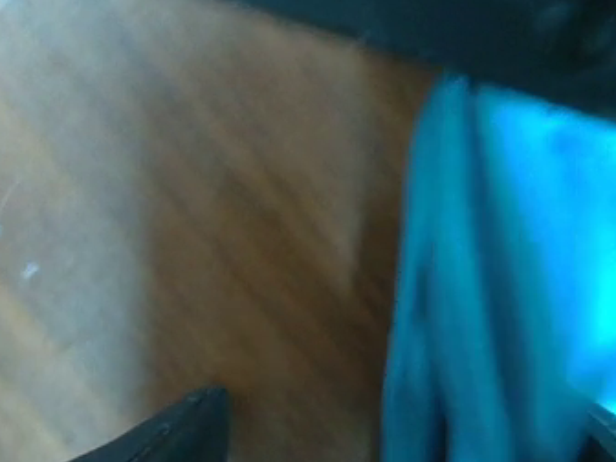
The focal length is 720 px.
From this vantage point, how far off is the point at [312, 112]?
Around 14.2 cm

What is the true 3D distance from the point at [261, 242] to the point at [407, 72]?
Around 4.4 cm

distance from camera to the point at [215, 459]?
Around 13.8 cm

Tell me the distance from the viewpoint to the point at [261, 242].
Around 14.7 cm

Estimate depth: the point at [347, 407].
Around 15.3 cm

6 cm — is the point at [219, 74] closer than that to the camera? Answer yes or no.
No

